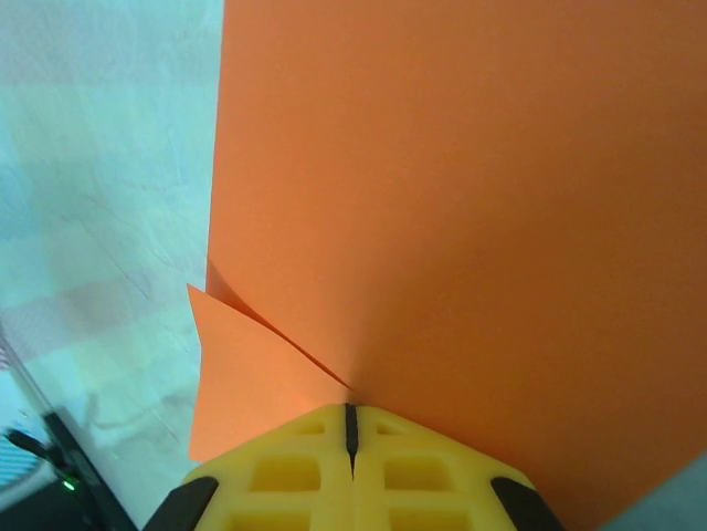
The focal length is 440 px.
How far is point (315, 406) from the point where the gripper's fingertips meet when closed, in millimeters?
14

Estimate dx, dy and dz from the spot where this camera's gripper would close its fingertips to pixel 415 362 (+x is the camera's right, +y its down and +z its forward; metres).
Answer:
(0.011, -0.018, -0.014)

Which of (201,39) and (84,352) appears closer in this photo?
(201,39)

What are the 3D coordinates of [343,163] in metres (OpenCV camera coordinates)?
(-0.001, -0.018, 0.076)

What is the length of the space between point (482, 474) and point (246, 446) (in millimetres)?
37

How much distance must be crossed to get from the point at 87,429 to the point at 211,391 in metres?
0.254

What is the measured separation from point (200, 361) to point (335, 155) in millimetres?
95

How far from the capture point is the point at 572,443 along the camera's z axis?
0.063 meters

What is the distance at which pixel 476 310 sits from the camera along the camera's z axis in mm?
67

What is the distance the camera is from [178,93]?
0.104m

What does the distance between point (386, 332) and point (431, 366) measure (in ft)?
0.034

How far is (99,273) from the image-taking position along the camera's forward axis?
188 millimetres

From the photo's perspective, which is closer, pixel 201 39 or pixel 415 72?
pixel 415 72

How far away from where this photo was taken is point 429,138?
6.4 cm

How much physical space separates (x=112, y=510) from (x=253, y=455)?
1.168 feet

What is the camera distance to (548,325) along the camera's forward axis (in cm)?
6.0

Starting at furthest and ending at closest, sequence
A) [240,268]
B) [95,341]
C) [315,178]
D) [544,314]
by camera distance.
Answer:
[95,341], [240,268], [315,178], [544,314]

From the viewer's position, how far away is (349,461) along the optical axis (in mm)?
67

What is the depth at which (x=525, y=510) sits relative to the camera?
0.055m

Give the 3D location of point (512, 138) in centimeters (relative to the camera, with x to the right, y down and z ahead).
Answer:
(2.1, -1.7, 5.6)

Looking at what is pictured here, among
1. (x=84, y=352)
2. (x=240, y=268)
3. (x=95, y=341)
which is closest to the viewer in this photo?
(x=240, y=268)

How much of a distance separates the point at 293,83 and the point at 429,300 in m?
0.046

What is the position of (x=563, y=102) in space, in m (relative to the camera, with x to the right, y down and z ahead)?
(0.025, -0.019, 0.050)

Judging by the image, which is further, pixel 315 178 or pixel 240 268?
pixel 240 268

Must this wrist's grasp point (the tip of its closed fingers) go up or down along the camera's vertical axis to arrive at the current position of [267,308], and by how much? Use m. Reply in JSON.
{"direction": "up", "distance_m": 0.025}

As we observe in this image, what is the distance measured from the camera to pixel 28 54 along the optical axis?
0.165 metres

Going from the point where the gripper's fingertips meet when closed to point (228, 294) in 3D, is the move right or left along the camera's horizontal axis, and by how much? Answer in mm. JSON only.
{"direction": "left", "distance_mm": 34}
